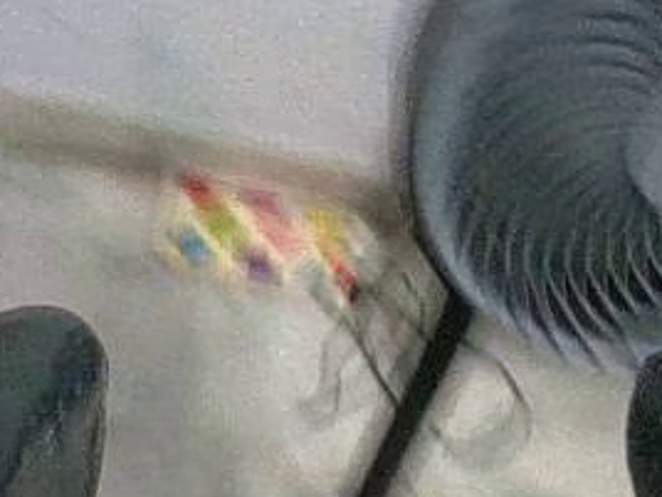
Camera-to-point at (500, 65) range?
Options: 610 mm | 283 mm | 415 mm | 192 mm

415 mm

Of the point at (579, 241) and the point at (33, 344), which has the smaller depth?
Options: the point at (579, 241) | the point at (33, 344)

the point at (33, 344)

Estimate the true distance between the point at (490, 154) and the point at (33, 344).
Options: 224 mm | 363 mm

363 mm

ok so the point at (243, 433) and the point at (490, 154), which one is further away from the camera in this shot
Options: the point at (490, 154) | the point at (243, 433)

the point at (243, 433)

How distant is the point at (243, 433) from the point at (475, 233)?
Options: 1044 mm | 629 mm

629 mm

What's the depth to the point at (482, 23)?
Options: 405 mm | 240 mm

405 mm

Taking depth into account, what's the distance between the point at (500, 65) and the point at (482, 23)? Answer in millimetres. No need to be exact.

20 mm

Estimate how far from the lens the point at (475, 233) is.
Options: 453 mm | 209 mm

453 mm

